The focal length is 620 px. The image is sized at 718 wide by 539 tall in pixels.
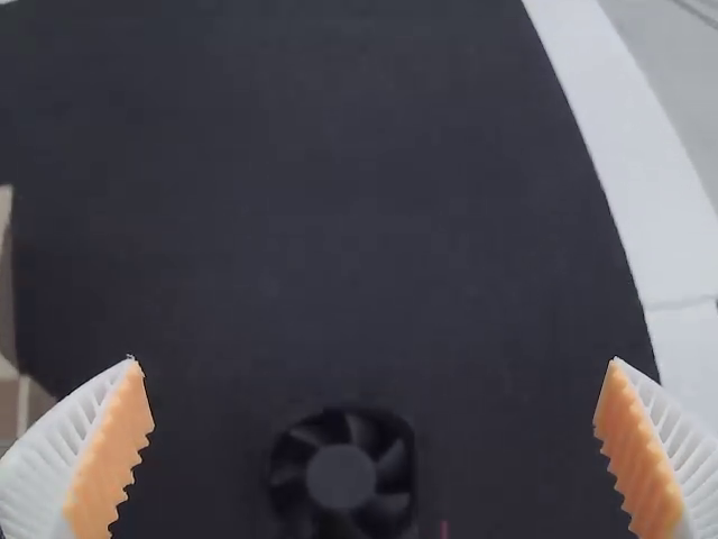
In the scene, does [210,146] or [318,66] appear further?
[318,66]

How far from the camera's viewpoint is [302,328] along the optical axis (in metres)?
0.448

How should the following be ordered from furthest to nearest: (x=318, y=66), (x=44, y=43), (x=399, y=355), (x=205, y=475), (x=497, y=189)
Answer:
(x=44, y=43) > (x=318, y=66) > (x=497, y=189) > (x=399, y=355) > (x=205, y=475)

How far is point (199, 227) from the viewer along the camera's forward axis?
19.78 inches

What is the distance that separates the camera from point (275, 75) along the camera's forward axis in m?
0.621

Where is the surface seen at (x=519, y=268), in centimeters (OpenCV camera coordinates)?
(12.0, -1.1, 47.8)

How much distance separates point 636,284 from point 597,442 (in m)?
0.151

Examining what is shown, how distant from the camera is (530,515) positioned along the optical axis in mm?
368

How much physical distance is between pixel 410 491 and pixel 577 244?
0.255 meters

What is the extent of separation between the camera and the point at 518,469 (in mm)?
386

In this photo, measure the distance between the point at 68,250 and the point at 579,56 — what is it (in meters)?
0.612

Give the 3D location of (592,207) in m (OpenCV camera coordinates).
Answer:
(0.201, -0.067, 0.516)

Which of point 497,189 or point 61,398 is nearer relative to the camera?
point 61,398

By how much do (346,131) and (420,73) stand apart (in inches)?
4.87

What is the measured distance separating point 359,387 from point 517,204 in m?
0.215

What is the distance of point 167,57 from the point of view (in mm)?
653

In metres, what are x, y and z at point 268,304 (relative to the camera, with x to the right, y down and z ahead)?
(-0.074, 0.016, 0.459)

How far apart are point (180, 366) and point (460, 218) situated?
254 mm

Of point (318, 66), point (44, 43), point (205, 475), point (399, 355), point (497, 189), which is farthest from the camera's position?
point (44, 43)

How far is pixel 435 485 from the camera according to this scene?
382 mm

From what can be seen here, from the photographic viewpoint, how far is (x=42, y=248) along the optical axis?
0.492 m

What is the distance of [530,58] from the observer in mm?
648
